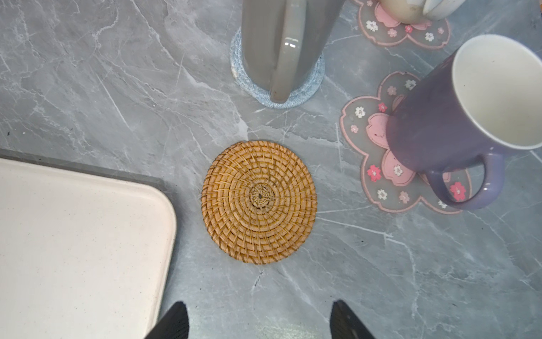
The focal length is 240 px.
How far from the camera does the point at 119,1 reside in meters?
0.258

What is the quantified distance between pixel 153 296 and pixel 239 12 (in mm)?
286

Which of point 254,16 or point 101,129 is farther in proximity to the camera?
point 101,129

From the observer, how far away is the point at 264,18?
0.176 meters

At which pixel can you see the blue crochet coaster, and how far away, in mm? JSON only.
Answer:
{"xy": [310, 85], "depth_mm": 260}

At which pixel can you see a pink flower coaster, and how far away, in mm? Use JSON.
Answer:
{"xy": [380, 177], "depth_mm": 249}

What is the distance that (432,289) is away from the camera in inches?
9.01

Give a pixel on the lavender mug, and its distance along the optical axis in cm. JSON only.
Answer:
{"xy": [460, 118], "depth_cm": 18.0}

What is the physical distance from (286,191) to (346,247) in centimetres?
7.5

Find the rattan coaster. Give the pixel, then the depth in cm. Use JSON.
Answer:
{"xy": [259, 202], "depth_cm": 22.0}

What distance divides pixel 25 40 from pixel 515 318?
538 millimetres

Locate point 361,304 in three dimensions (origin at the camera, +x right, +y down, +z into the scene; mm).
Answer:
(80, 113, 215)

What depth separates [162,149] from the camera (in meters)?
0.223

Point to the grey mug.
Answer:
[280,26]

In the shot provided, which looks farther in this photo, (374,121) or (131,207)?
(374,121)

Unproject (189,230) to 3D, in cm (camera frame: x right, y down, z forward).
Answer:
(-7.2, 5.1, 20.8)

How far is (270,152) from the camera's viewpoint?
0.763 feet

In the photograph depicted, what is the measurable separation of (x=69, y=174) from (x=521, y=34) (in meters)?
0.550

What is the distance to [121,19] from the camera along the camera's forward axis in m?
0.253

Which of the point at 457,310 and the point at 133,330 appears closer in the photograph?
the point at 133,330

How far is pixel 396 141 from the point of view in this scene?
0.803 ft

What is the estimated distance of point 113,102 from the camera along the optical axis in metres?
0.227
